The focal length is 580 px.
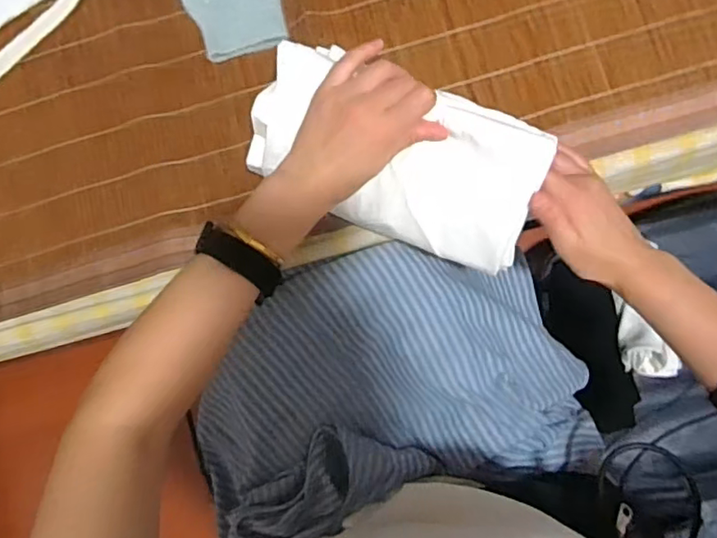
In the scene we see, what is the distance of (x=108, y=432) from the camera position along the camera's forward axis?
1.161ft

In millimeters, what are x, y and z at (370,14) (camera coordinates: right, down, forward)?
(11, -242, 556)

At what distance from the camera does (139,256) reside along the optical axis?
55.0cm

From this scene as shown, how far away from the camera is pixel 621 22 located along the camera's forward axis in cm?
52.8

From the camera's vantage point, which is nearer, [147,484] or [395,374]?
[147,484]

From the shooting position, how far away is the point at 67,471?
1.108 ft

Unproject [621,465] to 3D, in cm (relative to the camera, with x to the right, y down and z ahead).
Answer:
(38.5, 28.7, 85.5)

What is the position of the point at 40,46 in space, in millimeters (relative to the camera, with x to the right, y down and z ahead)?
(-322, -226, 592)

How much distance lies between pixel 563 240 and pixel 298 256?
9.18 inches

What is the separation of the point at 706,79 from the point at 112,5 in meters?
0.562

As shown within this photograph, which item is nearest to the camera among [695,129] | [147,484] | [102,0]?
[147,484]

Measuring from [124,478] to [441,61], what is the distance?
43.5 cm

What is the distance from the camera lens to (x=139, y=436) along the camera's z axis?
363 millimetres

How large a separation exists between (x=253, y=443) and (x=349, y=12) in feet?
1.363

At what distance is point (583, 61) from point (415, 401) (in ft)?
1.136

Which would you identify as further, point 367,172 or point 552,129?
point 552,129

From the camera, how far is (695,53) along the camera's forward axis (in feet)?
1.685

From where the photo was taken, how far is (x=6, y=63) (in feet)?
1.951

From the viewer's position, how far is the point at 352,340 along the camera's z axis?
1.839 feet

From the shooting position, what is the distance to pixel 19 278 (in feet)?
1.844

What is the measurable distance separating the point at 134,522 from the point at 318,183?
253mm

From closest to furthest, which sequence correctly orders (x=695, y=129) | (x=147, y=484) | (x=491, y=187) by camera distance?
1. (x=147, y=484)
2. (x=491, y=187)
3. (x=695, y=129)

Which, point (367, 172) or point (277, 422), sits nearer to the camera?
point (367, 172)
